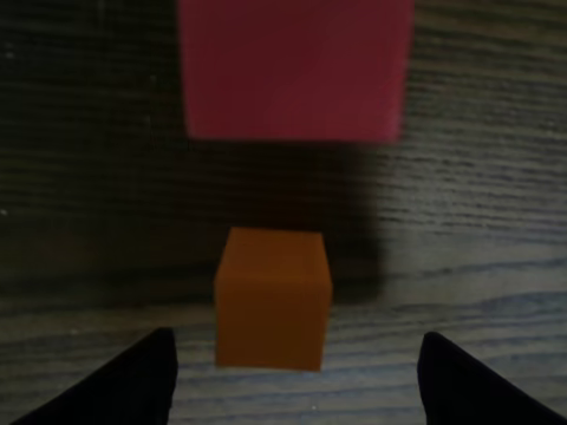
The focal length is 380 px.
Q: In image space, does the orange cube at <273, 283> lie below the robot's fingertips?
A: no
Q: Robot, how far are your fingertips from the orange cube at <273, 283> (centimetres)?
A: 2.5
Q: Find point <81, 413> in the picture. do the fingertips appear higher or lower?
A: higher
